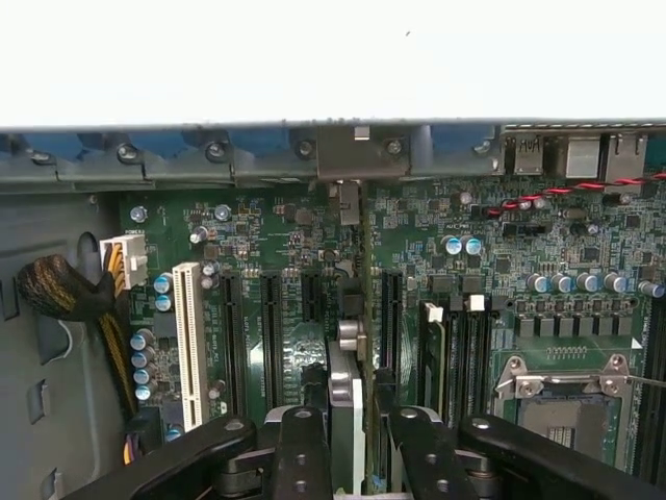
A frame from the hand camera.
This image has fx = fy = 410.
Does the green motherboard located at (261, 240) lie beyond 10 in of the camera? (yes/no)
no
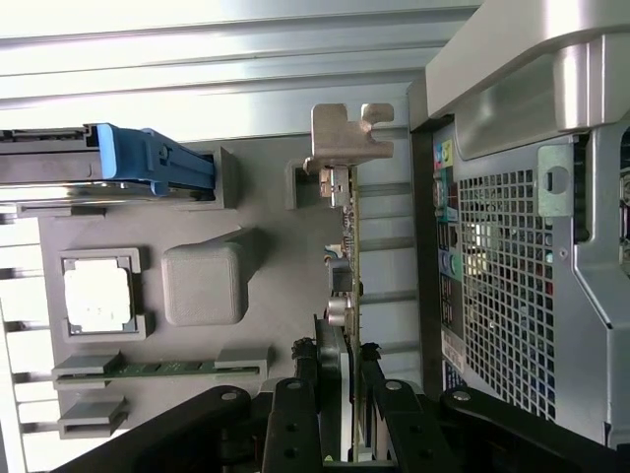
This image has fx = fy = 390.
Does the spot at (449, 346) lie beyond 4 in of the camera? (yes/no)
yes
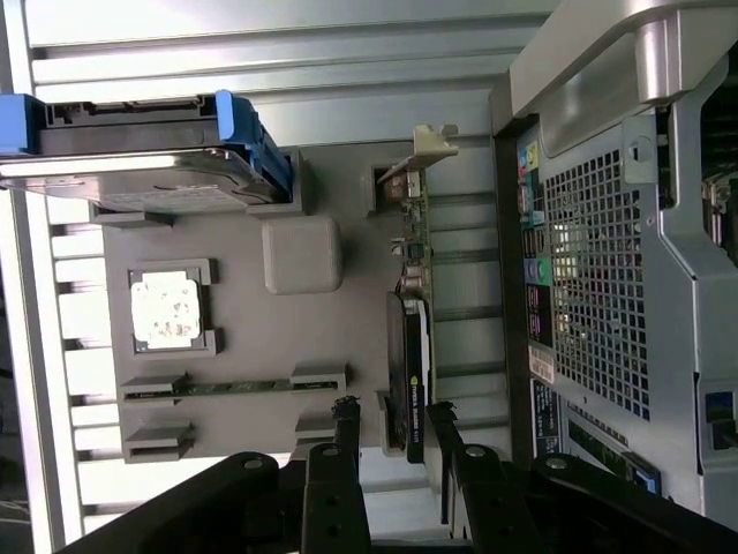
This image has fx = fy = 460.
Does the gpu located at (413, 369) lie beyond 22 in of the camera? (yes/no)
no
